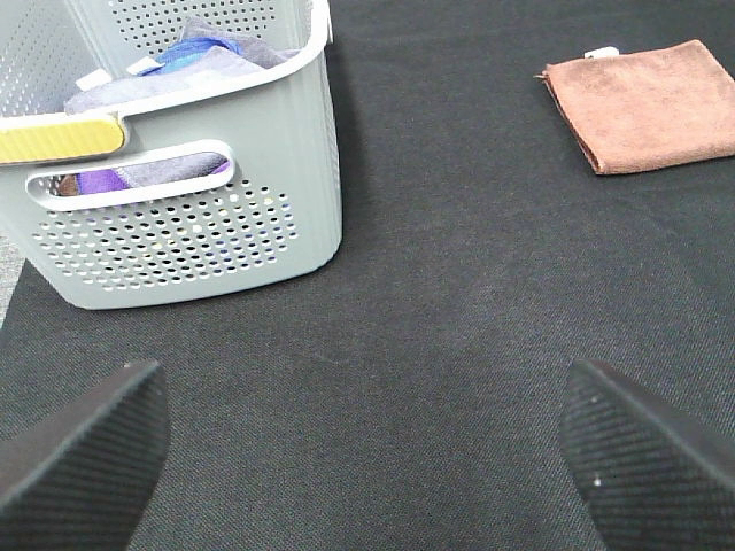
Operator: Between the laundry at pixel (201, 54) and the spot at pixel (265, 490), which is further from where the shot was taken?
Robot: The laundry at pixel (201, 54).
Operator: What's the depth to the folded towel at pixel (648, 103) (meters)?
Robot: 0.517 meters.
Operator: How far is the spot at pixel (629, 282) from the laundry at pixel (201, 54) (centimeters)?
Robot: 41.4 centimeters.
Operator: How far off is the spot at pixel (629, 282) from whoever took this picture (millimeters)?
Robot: 414 millimeters.
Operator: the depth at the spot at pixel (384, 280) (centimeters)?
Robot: 43.3 centimeters.
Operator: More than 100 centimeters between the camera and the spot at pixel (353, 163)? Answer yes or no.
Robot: No.
